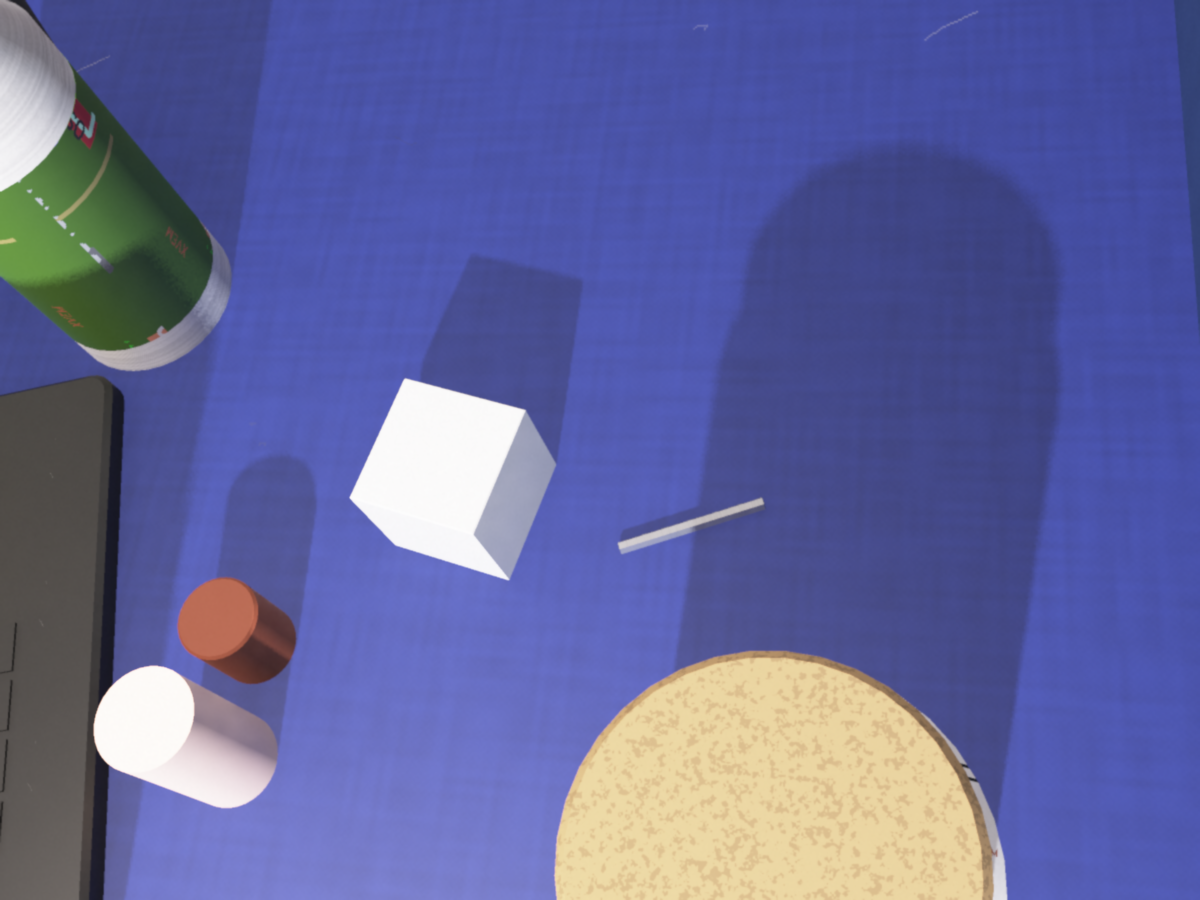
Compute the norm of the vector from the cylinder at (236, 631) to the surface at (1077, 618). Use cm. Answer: roughly 24.2 cm
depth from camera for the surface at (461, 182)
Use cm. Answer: roughly 48.2 cm
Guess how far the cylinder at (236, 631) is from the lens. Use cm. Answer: roughly 39.2 cm
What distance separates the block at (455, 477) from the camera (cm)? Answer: roughly 38.6 cm
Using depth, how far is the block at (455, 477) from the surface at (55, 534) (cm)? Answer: roughly 14.9 cm
